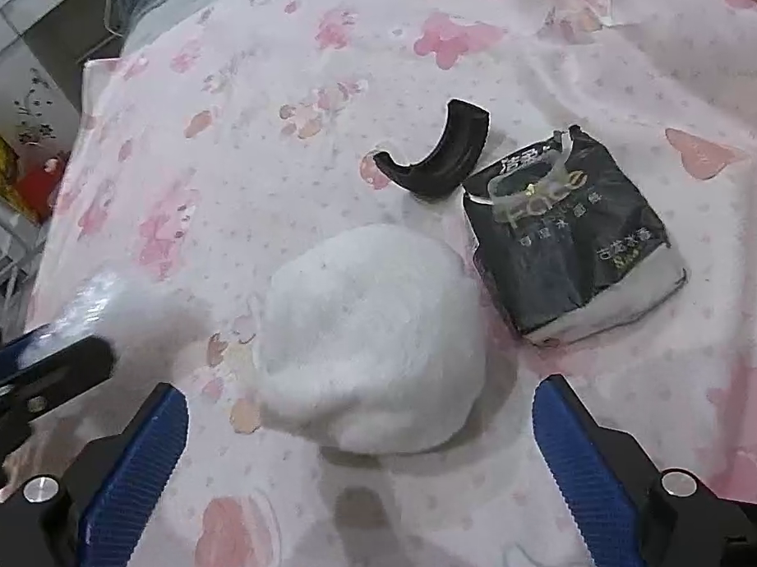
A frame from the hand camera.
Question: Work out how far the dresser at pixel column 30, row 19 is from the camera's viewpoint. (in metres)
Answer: roughly 1.204 m

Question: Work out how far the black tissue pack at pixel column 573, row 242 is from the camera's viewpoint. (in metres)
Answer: roughly 0.140 m

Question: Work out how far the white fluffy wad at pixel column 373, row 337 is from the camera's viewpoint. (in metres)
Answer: roughly 0.123 m

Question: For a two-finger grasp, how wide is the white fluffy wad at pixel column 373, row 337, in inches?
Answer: roughly 2.6 in

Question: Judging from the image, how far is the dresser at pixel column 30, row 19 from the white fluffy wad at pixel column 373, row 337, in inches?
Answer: roughly 64.9 in

